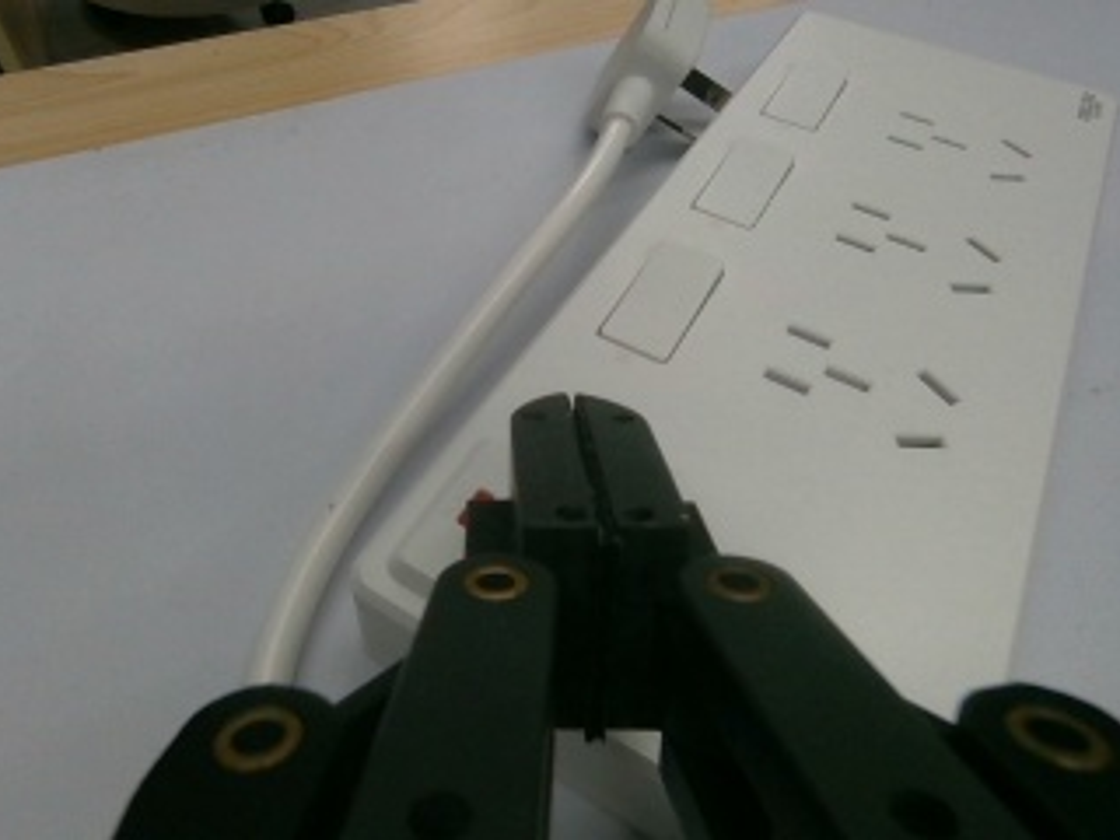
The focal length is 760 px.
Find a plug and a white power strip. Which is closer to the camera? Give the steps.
Plug: at (659, 43), depth ≈ 19.2 cm
White power strip: at (820, 313), depth ≈ 14.3 cm
Depths: 14.3 < 19.2
Closer: white power strip
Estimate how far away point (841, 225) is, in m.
0.159
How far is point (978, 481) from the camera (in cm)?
12.2
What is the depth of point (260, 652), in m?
0.119
